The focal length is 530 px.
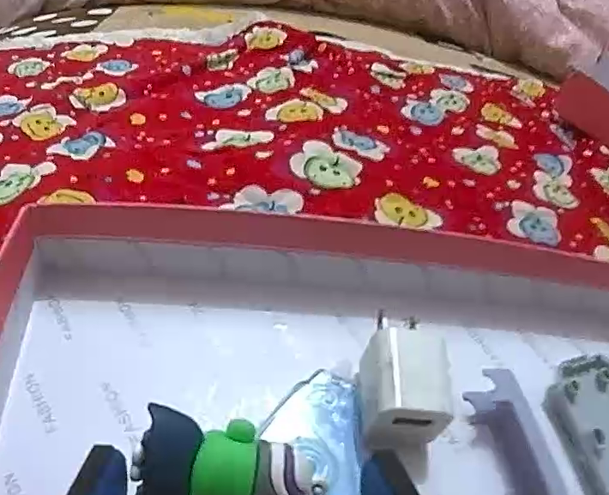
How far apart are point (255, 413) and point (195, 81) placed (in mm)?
272

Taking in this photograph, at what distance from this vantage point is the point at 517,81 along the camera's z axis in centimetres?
53.5

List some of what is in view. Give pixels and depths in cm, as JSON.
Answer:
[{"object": "figurine", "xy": [228, 467], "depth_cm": 11.1}]

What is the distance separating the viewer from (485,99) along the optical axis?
44.1cm

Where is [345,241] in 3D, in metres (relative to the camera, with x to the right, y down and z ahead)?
(0.015, -0.002, 0.188)

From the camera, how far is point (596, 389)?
7.45 inches

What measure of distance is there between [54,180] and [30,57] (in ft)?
0.774

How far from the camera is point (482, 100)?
434 mm

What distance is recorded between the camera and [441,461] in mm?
160

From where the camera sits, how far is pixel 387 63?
45.7cm

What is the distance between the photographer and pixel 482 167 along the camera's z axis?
328 mm

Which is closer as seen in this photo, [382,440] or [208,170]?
[382,440]

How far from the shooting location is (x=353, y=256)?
0.628 ft

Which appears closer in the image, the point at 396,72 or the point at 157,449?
the point at 157,449

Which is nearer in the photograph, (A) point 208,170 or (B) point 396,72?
(A) point 208,170

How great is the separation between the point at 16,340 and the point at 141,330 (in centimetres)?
4.4

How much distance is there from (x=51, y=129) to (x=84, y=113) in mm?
29

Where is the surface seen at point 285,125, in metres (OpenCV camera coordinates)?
(-0.010, -0.072, 0.305)
